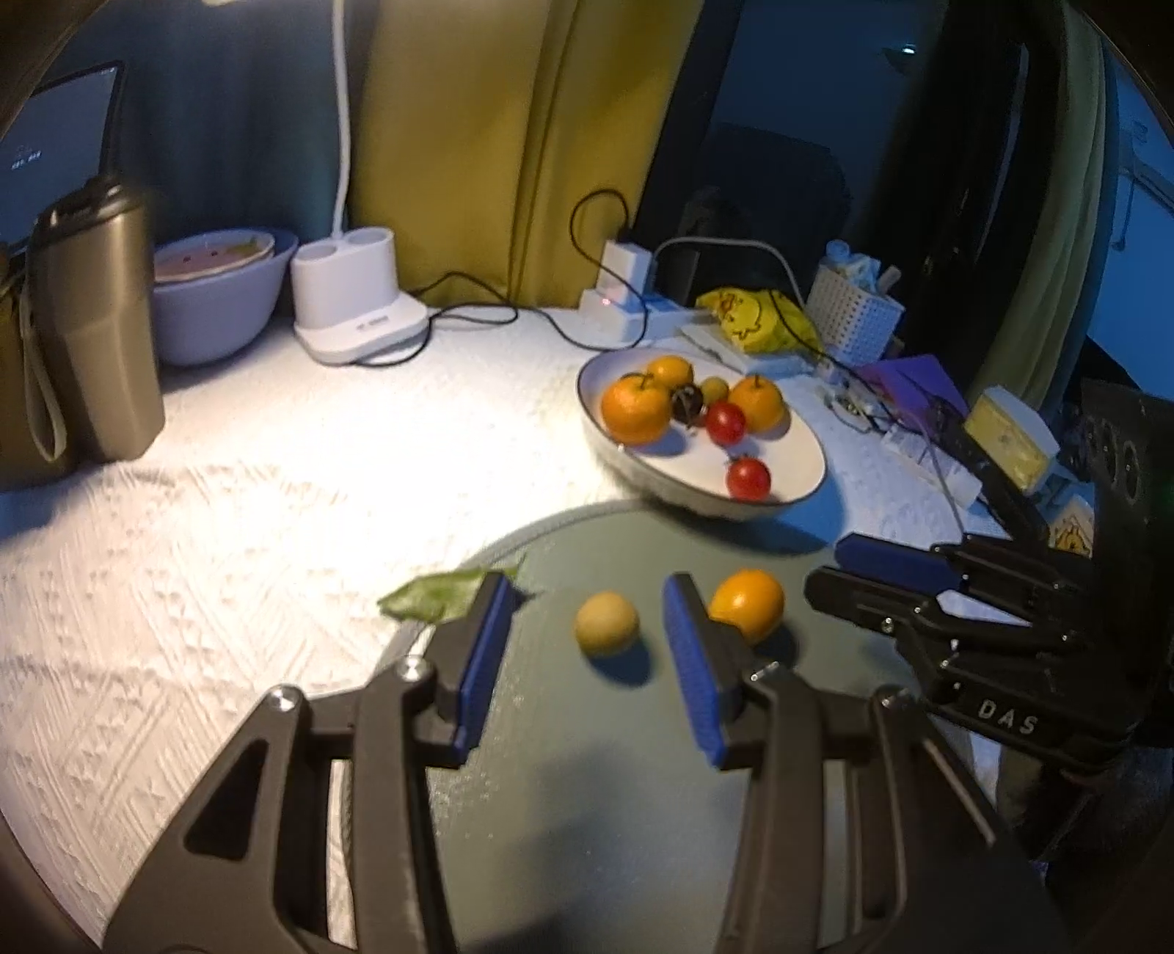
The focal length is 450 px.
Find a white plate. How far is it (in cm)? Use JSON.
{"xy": [682, 452], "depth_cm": 28.5}
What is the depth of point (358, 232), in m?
0.301
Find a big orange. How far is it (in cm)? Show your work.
Location: (637, 409)
Opposite edges: (601, 409), (671, 409)
Span in pixels = 671 - 601 = 70 px
Real span ≈ 4.2 cm
Distance = focal length * real span / span in pixels = 450 * 4.2 / 70 = 27.0 cm
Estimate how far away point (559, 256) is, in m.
0.402
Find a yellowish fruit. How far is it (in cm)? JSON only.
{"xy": [752, 601], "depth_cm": 17.8}
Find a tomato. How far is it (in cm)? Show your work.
Location: (723, 419)
Opposite edges: (726, 401), (726, 446)
Span in pixels = 446 - 401 = 45 px
Real span ≈ 3.0 cm
Distance = focal length * real span / span in pixels = 450 * 3.0 / 45 = 30.0 cm
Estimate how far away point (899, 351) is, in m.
0.502
